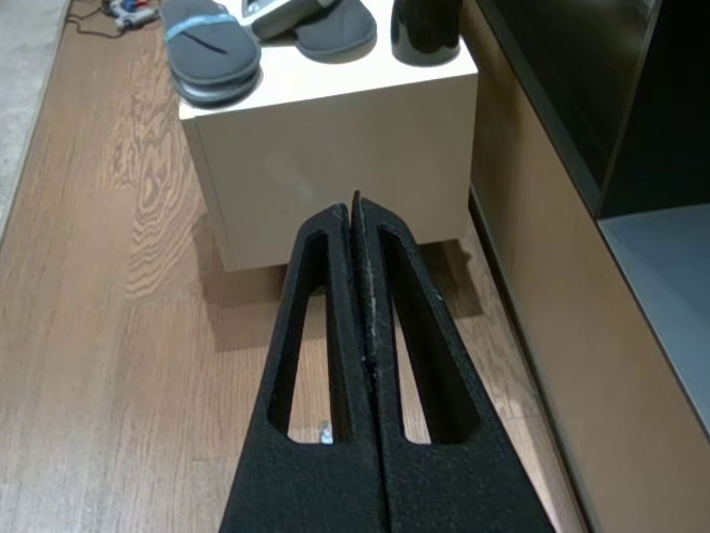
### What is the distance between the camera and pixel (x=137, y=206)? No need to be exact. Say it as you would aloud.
one hundred thirty-three centimetres

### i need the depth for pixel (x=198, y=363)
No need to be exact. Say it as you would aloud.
one hundred eight centimetres

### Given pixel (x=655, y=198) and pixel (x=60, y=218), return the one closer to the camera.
pixel (x=655, y=198)

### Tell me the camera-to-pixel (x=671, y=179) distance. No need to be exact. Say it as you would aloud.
seventy-two centimetres

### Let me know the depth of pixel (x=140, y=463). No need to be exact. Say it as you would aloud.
ninety-seven centimetres

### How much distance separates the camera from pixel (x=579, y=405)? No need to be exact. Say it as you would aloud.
eighty-six centimetres

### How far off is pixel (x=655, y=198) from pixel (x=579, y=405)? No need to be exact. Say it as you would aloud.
twenty-eight centimetres

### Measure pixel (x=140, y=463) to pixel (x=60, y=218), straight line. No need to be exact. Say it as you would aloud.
fifty-eight centimetres

